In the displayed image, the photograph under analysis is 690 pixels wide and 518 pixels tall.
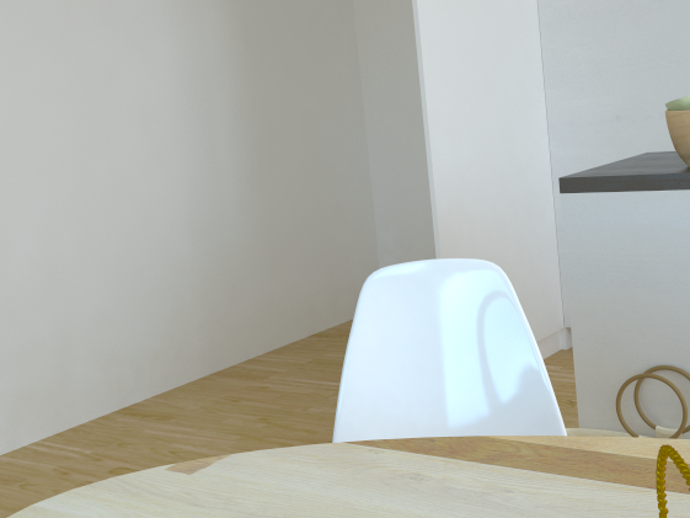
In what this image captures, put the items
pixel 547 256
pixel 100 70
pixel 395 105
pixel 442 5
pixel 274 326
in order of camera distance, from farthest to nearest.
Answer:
1. pixel 395 105
2. pixel 274 326
3. pixel 547 256
4. pixel 100 70
5. pixel 442 5

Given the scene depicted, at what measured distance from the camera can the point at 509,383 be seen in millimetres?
1987

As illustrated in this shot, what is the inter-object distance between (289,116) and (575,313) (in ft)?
9.50

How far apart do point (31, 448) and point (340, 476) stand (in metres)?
2.96

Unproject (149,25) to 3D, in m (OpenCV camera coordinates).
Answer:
(-0.85, -1.02, 4.66)

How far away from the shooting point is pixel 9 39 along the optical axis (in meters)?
4.06

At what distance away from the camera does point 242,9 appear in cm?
516

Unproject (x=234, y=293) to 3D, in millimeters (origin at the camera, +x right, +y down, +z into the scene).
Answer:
(-525, 163, 5139)

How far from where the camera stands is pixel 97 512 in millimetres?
1389

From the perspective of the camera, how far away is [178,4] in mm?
4810

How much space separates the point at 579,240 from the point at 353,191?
3.19 meters

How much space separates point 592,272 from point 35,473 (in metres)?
2.14

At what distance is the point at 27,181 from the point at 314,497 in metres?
3.08

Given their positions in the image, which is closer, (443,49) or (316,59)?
(443,49)

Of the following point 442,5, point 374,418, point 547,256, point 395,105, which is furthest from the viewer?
point 395,105

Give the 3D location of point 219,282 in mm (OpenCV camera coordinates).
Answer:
(-585, 109, 5051)

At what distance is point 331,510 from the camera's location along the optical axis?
4.38 feet

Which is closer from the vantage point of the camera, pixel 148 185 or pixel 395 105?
pixel 148 185

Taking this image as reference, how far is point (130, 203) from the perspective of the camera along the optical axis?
459 centimetres

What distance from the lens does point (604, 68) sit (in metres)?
4.54

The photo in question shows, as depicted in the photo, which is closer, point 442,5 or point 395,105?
point 442,5

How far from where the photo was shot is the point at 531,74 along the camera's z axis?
4.61 metres

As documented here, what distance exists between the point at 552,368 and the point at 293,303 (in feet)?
4.77
